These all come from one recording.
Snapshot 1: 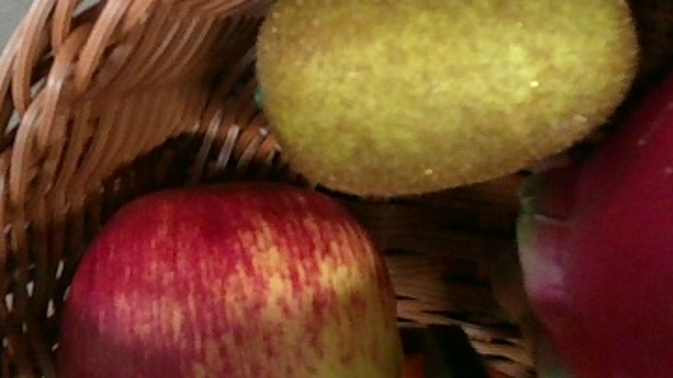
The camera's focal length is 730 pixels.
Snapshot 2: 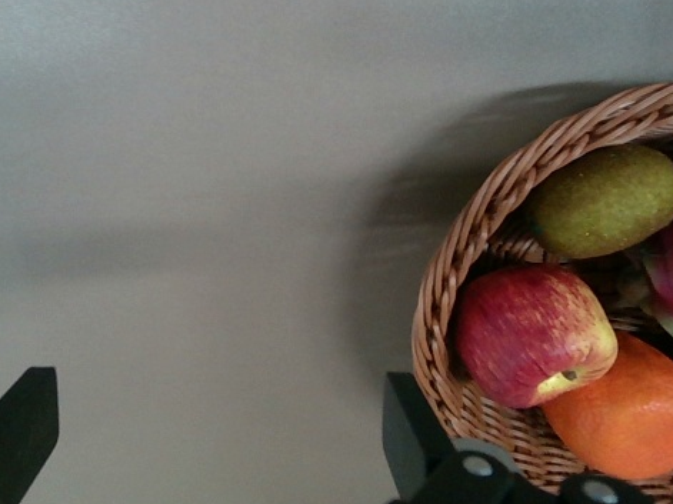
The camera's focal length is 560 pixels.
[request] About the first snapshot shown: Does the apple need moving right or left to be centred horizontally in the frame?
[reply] right
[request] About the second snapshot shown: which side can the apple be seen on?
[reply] right
